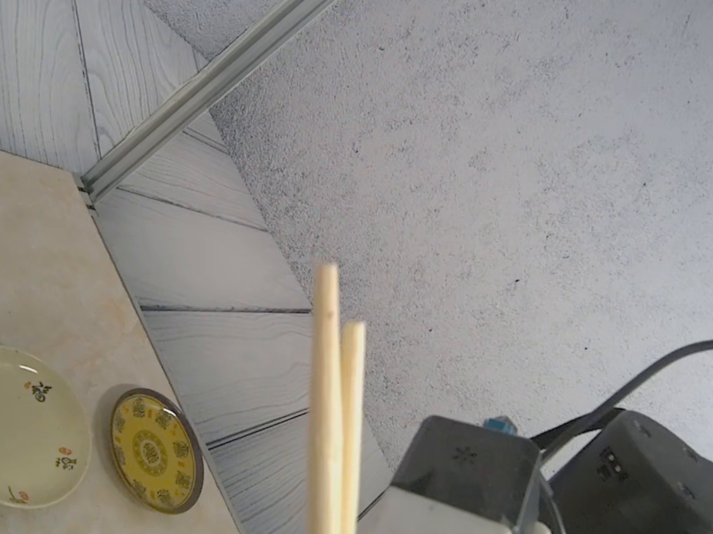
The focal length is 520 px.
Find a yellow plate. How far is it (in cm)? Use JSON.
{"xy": [158, 456], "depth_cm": 62.8}
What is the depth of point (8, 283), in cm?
56.0
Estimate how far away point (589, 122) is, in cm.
61.9
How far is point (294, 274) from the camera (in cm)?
74.5
